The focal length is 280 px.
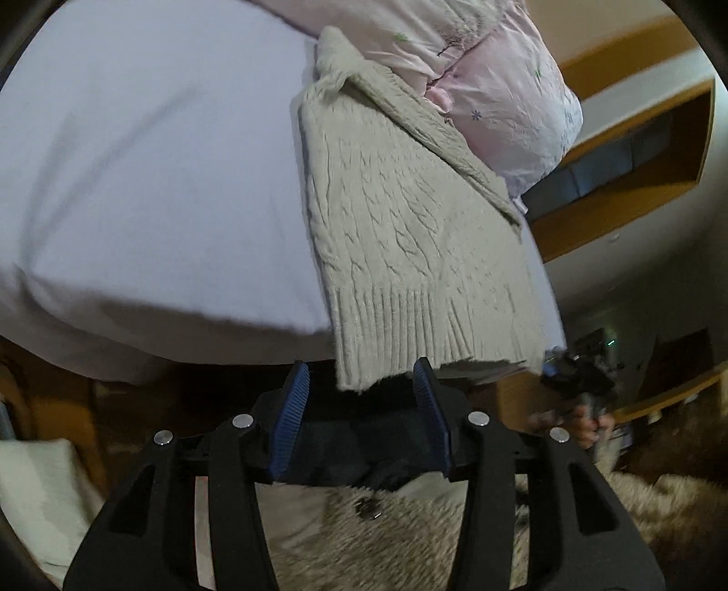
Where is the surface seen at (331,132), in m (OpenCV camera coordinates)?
(-0.022, -0.108, 0.161)

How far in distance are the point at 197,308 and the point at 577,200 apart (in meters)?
1.998

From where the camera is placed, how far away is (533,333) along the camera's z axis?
330mm

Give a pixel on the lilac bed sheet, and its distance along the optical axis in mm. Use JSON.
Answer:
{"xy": [149, 173], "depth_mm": 81}

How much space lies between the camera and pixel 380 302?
0.142 metres

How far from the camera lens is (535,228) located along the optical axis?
5.098ft

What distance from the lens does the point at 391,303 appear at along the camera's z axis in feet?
0.491

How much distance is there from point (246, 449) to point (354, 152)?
178 mm

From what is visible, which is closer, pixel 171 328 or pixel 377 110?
pixel 171 328

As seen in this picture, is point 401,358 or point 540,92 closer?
point 401,358

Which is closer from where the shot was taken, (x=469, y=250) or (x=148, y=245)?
(x=148, y=245)

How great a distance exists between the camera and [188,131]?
0.323 ft

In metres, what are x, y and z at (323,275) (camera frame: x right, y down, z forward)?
(-0.018, -0.010, 0.126)

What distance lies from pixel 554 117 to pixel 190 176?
26.07 inches

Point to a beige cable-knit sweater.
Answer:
[409,227]

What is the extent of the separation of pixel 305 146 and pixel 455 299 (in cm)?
14.7

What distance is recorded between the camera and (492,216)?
36.7 centimetres

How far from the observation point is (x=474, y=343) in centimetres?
20.2

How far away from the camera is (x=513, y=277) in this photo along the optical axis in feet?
1.110
